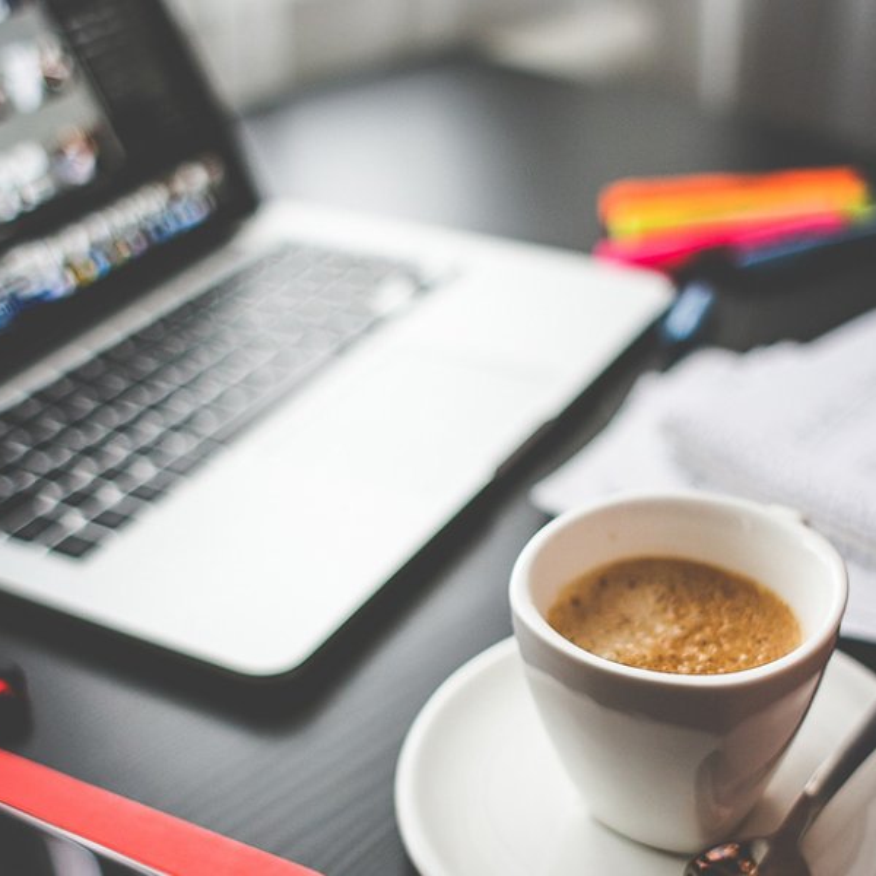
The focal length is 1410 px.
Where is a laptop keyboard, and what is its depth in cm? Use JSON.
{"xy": [152, 402], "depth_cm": 53.5}
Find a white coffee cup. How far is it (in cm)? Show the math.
Location: (673, 717)
Opposite edges: (648, 844), (702, 497)
Size in pixels = sqrt((702 - 648)^2 + (844 - 497)^2) = 351 px
Physical size ≈ 8.7 cm
Distance = focal length * physical size / size in pixels = 1410 * 8.7 / 351 = 34.9 cm
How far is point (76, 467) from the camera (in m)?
0.499
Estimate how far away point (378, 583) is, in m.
0.453
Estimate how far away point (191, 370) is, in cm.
55.7
